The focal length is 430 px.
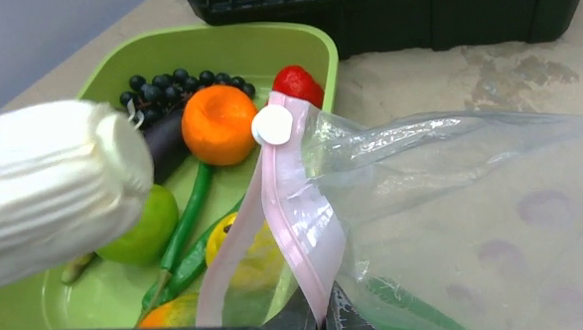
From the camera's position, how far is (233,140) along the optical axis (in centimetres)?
42.9

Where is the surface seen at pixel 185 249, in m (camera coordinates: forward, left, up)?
(0.424, 0.102, -0.082)

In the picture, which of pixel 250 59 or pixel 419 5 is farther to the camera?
pixel 250 59

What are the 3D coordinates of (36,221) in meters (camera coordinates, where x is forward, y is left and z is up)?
(0.143, 0.081, -0.018)

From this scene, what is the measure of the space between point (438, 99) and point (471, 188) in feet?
0.432

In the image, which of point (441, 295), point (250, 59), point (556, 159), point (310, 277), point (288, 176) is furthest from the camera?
point (250, 59)

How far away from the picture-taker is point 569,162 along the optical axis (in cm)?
36.5

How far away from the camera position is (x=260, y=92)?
517 millimetres

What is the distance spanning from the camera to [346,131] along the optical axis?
0.175 meters

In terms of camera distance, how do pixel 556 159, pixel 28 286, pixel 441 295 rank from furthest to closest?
pixel 28 286 > pixel 556 159 > pixel 441 295

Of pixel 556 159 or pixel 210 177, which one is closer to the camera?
pixel 556 159

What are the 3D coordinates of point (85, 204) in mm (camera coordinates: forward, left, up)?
(146, 67, -13)

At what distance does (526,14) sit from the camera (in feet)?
1.418

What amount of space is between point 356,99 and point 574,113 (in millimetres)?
223

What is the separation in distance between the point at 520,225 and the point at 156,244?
315 millimetres

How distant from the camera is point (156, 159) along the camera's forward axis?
452mm

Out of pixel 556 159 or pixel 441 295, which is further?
pixel 556 159

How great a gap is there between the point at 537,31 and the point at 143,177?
0.456 meters

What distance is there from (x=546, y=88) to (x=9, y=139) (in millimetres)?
460

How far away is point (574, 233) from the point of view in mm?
329

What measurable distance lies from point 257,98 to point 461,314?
12.78 inches

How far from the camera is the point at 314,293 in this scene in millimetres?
110

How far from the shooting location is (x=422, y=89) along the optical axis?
0.469m
